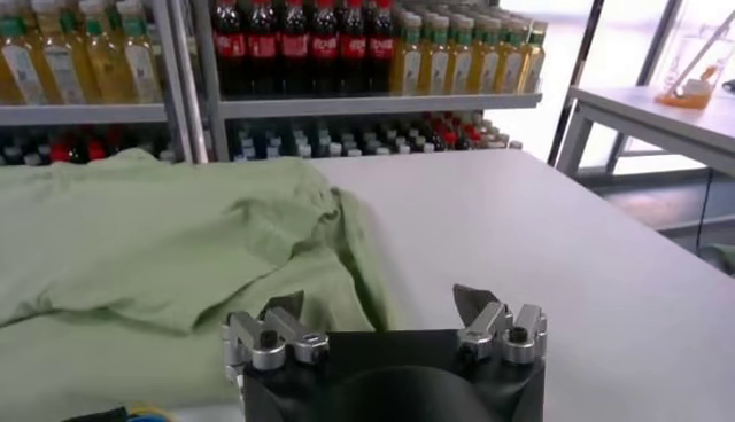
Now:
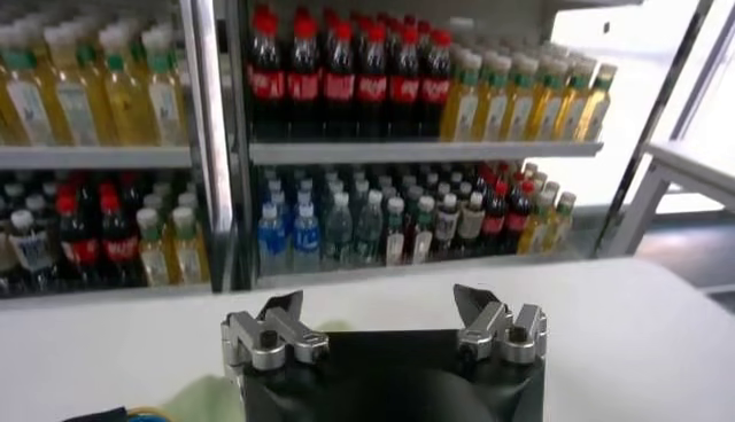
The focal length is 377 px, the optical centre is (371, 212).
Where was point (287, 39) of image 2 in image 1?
[246, 5]
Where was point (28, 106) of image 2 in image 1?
[20, 68]
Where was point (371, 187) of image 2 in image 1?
[333, 141]
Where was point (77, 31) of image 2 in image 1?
[60, 2]
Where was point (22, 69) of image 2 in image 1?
[14, 35]
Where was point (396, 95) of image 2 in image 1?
[346, 53]
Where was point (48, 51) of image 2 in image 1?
[36, 20]
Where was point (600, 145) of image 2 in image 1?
[539, 95]
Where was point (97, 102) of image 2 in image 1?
[81, 64]
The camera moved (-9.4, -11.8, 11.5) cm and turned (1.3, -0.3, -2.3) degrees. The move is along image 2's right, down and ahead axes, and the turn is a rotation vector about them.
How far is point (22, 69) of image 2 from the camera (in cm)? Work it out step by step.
In image 1: (14, 35)
Lens distortion: small
Without the rotation = (14, 35) rotated by (-1.3, 0.3, 2.3) degrees = (29, 32)
Parallax in y = 32 - 69 = -37 px
Pixels from centre = 32 - 212 = -180 px
Depth = (focal length * move down - pixels from centre * move ahead) / parallax = (377 * (-11.8) - (-180) * 11.5) / (-37) = (-4448.6 - (-2070)) / (-37) = -2378.6 / (-37) = 64.3 cm
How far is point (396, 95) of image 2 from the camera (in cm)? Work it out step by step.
In image 1: (346, 53)
Lens distortion: small
Without the rotation = (346, 53) rotated by (-1.3, 0.3, 2.3) degrees = (354, 62)
Parallax in x = 354 - 396 = -42 px
Pixels from centre = 354 - 371 = -17 px
Depth = (focal length * move right - pixels from centre * move ahead) / parallax = (377 * (-9.4) - (-17) * 11.5) / (-42) = (-3543.8 - (-195.5)) / (-42) = -3348.3 / (-42) = 79.7 cm
